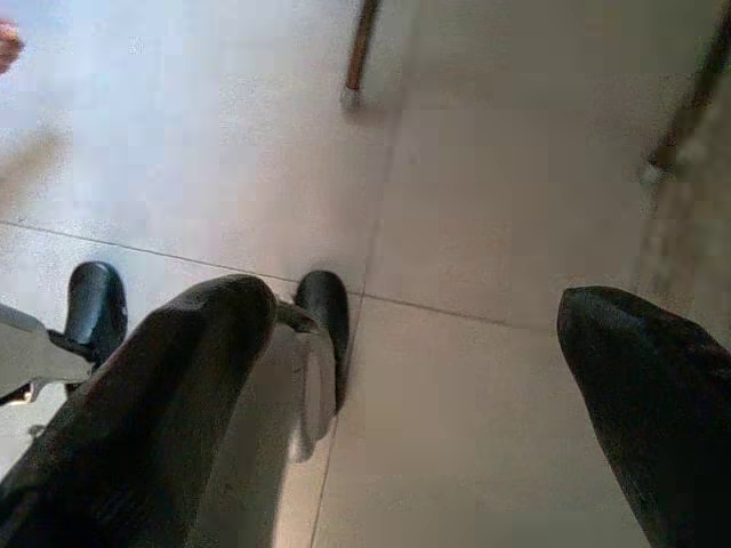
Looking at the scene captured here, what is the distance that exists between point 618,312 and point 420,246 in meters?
0.543

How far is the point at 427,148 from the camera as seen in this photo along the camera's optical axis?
24.22 inches

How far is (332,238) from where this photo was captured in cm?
62.2

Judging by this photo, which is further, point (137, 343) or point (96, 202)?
point (96, 202)

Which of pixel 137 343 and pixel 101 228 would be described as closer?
pixel 137 343

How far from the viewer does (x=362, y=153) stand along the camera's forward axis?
0.616m

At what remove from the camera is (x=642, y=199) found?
622mm

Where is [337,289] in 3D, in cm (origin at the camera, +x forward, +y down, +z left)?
(61.3, 3.0, 3.8)

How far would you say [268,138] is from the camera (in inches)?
24.29

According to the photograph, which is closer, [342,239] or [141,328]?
[141,328]

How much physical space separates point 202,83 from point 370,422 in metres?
0.514

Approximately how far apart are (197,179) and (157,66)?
16.1 cm

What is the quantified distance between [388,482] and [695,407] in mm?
633

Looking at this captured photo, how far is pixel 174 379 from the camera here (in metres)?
0.062

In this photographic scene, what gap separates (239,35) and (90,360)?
0.461 meters

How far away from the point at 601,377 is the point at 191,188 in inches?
24.37

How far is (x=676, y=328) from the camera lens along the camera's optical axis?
7.2 cm

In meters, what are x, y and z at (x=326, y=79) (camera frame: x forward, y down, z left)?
(0.611, -0.251, 0.053)

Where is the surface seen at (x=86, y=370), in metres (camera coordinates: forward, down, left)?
(0.549, 0.126, 0.338)

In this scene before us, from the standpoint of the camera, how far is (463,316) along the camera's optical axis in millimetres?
625

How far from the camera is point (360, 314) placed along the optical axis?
2.048ft
